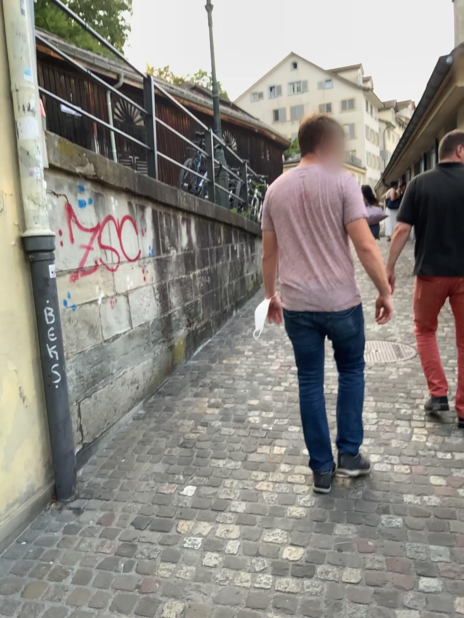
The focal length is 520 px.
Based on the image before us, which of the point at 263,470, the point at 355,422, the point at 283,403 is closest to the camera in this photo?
the point at 355,422

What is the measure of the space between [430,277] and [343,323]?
924mm

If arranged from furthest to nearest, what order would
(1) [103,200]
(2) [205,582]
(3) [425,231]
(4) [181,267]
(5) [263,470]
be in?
1. (4) [181,267]
2. (1) [103,200]
3. (3) [425,231]
4. (5) [263,470]
5. (2) [205,582]

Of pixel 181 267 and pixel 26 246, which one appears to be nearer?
pixel 26 246

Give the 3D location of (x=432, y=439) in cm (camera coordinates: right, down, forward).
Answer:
(119, 79, 310)

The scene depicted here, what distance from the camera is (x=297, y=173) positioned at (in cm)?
249

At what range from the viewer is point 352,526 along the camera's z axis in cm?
236

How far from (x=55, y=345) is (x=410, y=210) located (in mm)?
2221

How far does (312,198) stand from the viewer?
2.43 m

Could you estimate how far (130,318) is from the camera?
375 cm

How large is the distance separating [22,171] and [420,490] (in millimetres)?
2519

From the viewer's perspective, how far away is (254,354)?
495 cm

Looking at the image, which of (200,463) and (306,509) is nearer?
(306,509)

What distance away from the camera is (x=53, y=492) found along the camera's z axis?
8.89ft

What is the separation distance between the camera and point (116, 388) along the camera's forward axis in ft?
11.5

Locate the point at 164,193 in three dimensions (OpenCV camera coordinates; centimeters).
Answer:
(-58, -96, 438)

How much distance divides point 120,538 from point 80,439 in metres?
0.82

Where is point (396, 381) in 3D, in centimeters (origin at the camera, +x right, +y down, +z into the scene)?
(128, 58, 408)

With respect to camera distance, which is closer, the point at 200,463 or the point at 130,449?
the point at 200,463

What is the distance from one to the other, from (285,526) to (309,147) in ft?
5.89

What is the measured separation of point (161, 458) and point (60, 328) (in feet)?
3.32

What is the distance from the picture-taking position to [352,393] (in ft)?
8.56

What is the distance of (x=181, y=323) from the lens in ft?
15.9
